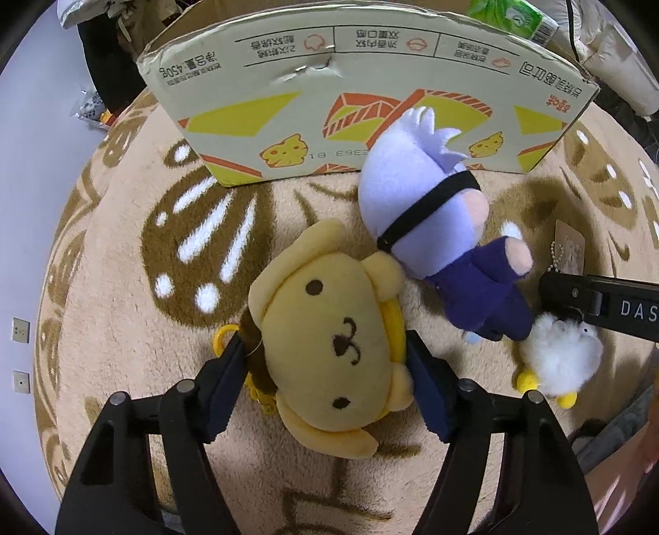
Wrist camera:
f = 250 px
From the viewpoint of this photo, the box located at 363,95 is 9.4cm away.
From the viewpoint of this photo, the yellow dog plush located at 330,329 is 9.2cm away.
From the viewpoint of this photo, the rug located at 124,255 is 15.7cm away.
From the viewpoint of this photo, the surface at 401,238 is 9.3cm away.
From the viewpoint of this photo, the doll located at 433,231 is 8.4cm away.
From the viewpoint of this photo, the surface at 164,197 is 16.5cm away.
